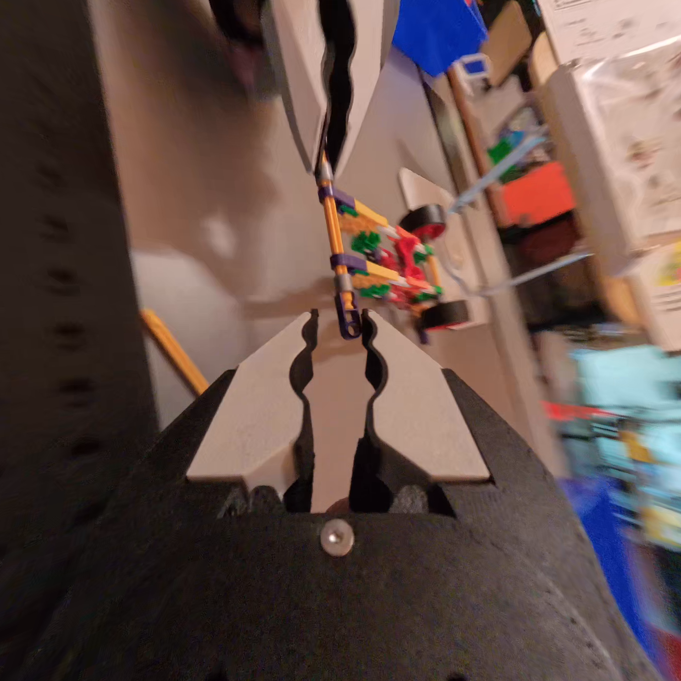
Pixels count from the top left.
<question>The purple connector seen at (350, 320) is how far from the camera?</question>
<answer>0.141 m</answer>
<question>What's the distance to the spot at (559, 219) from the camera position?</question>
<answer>1.109 m</answer>
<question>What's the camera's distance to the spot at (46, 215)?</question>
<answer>0.111 m</answer>
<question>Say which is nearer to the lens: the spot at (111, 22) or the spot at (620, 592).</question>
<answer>The spot at (111, 22)</answer>
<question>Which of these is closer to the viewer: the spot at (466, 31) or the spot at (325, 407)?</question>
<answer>The spot at (325, 407)</answer>
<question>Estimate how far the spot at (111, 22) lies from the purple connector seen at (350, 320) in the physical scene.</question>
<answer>0.227 m</answer>
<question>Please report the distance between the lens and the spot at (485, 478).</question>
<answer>0.063 m</answer>
